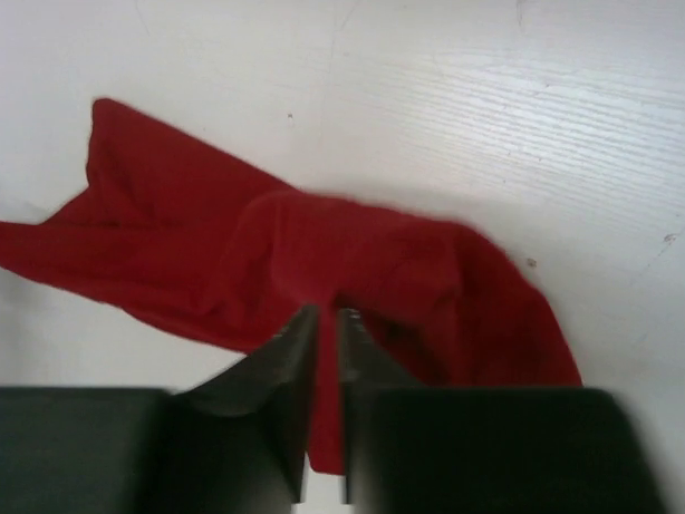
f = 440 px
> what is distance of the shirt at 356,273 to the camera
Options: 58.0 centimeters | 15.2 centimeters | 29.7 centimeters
29.7 centimeters
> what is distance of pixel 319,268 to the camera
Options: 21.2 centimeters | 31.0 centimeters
31.0 centimeters
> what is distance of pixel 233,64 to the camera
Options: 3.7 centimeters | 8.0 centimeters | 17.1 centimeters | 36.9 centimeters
36.9 centimeters
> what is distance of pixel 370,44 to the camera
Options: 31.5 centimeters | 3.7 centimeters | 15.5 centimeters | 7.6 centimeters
31.5 centimeters
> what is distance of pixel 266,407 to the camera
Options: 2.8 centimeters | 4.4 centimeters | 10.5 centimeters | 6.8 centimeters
6.8 centimeters
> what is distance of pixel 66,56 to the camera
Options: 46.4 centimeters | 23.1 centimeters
46.4 centimeters
